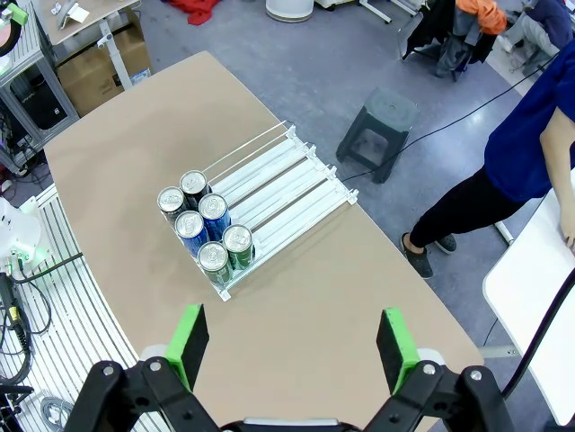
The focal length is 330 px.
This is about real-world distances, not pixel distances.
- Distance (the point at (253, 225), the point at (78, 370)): 611 mm
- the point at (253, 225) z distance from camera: 700 mm
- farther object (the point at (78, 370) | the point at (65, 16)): The point at (65, 16)
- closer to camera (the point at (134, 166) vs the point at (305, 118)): The point at (134, 166)
